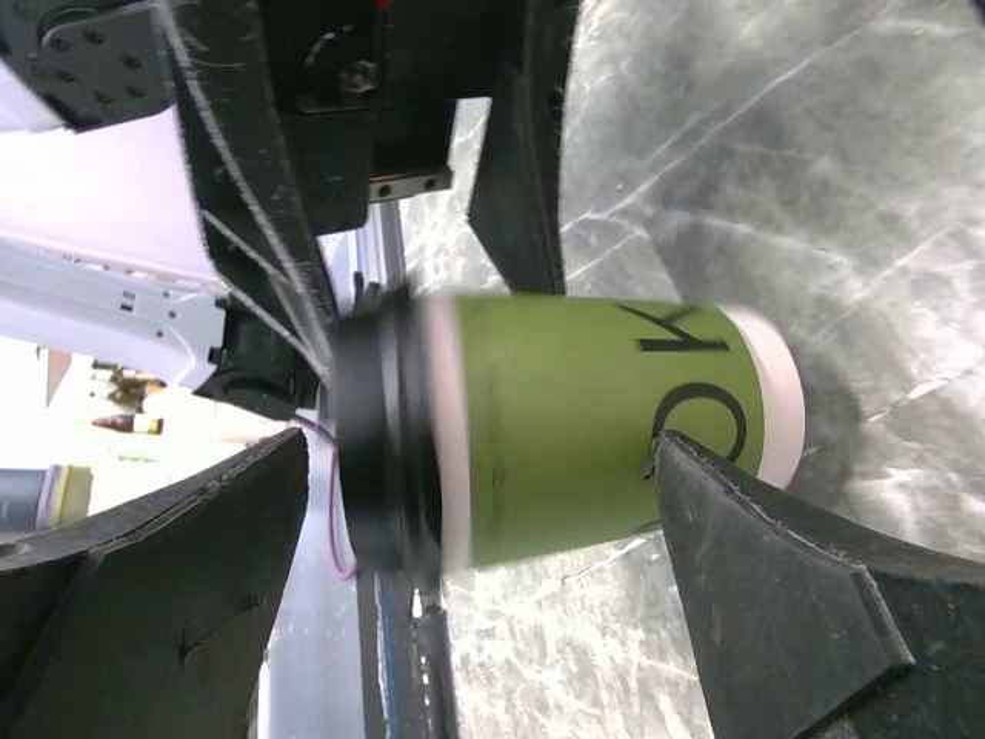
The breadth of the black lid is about 2.1 cm.
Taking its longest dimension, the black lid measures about 6.5 cm.
